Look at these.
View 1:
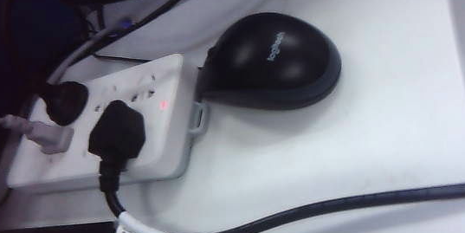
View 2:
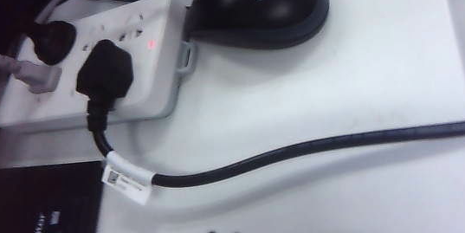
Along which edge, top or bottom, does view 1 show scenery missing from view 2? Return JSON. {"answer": "top"}
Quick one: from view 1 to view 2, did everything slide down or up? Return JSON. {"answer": "up"}
